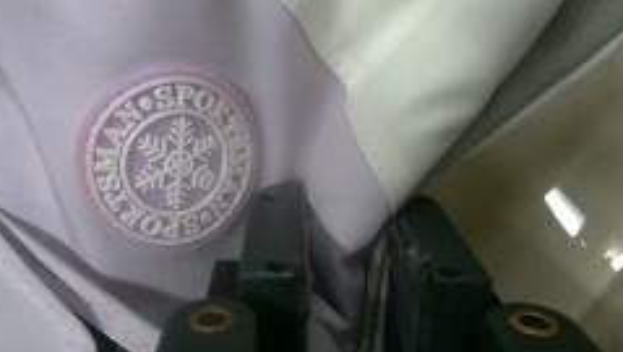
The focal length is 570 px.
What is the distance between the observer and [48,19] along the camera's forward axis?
0.079 m

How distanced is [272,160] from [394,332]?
3.3 cm

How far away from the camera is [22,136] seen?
3.23 inches

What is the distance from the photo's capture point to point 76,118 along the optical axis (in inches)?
3.18

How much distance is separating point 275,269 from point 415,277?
2.0 centimetres

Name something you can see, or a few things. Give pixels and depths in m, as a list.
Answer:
- round snowflake badge (175, 157): 0.085 m

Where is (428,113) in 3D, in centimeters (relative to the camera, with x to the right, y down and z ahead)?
(1.8, -1.0, 9.0)

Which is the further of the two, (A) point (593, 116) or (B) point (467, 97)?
(A) point (593, 116)

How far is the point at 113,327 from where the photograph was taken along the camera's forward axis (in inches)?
3.19

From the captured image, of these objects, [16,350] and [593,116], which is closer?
[16,350]

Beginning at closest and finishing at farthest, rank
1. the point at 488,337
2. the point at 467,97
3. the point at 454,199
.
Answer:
the point at 488,337, the point at 467,97, the point at 454,199

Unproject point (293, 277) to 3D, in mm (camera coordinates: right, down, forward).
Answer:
(-2, 13, 73)

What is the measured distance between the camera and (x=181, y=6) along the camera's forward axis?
8.1 centimetres

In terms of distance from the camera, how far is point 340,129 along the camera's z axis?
9.3cm

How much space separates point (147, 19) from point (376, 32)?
3.5 centimetres

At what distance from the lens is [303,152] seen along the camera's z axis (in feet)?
0.312

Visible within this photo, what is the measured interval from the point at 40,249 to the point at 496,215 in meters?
0.124

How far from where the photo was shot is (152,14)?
80 millimetres
